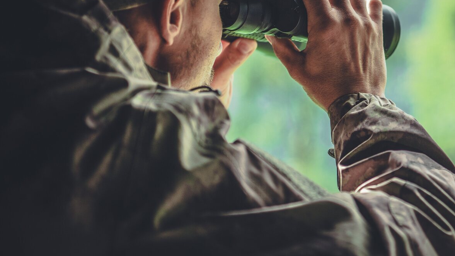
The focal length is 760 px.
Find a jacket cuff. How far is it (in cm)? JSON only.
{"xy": [351, 103], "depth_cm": 62.8}
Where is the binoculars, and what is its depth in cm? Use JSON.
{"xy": [282, 18], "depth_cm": 70.8}
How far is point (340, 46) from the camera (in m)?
0.668
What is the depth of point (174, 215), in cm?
47.1
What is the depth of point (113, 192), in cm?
47.1
